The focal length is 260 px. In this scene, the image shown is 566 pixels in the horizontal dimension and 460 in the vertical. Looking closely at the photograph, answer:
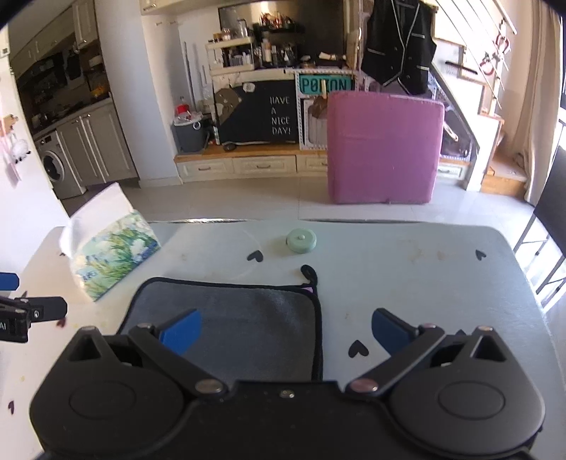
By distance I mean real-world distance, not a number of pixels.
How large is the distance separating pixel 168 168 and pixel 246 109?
2.686 feet

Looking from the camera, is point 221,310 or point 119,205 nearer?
point 221,310

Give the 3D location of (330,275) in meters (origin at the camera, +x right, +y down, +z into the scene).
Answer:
(0.064, 0.046, 0.403)

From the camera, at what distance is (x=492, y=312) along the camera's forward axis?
31.8cm

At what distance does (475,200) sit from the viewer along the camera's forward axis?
1.719m

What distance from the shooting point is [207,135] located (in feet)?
6.369

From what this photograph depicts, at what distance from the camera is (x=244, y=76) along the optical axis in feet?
4.939

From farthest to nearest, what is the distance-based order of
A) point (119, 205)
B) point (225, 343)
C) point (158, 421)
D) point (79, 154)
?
point (79, 154) → point (119, 205) → point (225, 343) → point (158, 421)

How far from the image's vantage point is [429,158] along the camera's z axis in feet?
4.839

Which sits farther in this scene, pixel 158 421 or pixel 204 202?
pixel 204 202

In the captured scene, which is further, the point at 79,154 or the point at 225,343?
the point at 79,154

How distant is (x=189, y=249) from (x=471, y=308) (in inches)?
19.46

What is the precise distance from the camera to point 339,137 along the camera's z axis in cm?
144.2

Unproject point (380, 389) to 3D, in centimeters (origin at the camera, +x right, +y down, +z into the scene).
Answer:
(2.2, 3.5, 5.5)

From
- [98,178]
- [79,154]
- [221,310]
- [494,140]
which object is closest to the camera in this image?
[221,310]

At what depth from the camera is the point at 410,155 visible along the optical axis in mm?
1470

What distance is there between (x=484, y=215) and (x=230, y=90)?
6.852 ft

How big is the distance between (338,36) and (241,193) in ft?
4.740

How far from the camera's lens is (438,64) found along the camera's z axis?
1179 mm

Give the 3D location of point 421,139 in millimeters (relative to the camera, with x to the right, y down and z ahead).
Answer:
(828, -656, 1399)

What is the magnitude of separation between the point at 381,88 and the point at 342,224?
138.0 centimetres

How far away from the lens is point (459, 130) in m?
1.501

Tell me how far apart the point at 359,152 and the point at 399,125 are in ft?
1.013
